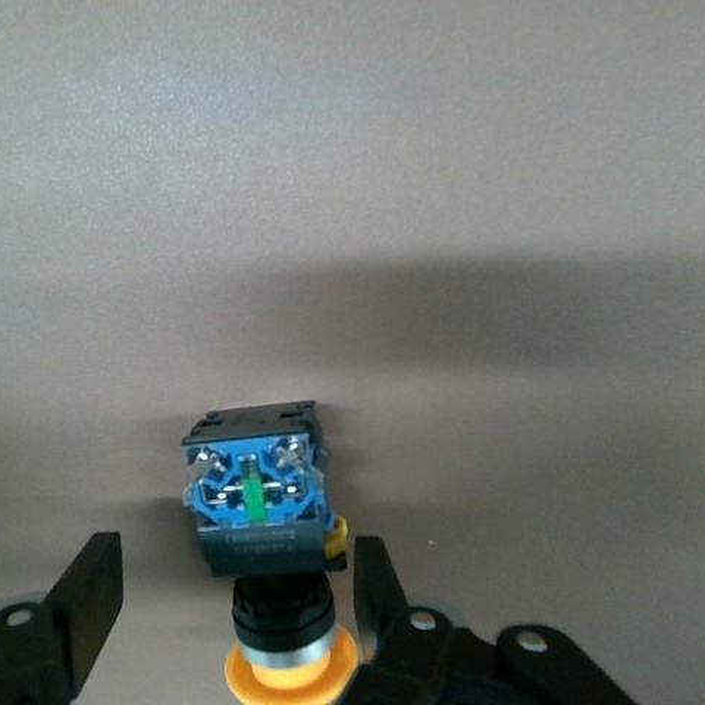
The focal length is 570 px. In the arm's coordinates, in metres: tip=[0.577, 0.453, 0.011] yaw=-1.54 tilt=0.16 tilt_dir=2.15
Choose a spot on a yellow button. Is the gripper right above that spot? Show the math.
Yellow button: at (262, 536)
Where the gripper would land: (240, 561)
Error right in the picture ≈ 0.010 m
Error up in the picture ≈ 0.020 m
Picture right, in the arm's axes = (cos(yaw), sin(yaw)) = (cos(-1.54), sin(-1.54)) = (0.031, -1.000)
Picture up, in the arm's axes = (-sin(yaw), cos(yaw)) = (1.000, 0.031)
Move = error right × picture right + error up × picture up = 0.010 × (0.031, -1.000) + 0.020 × (1.000, 0.031) = (0.020, -0.009) m
Target = tip + move = (0.577, 0.453) + (0.020, -0.009) = (0.597, 0.444) m
Length of the move = √(0.020² + (-0.009)²) = 0.022 m
Lined up (within 0.02 m)? 0.022 ≥ 0.02, so no
